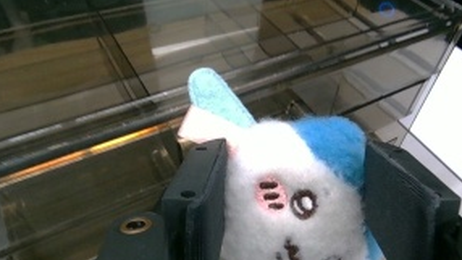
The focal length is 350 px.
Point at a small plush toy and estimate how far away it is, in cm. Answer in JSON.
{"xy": [299, 254], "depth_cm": 8.6}
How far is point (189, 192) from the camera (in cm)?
7.4
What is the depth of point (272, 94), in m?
0.128
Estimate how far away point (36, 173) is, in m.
0.096
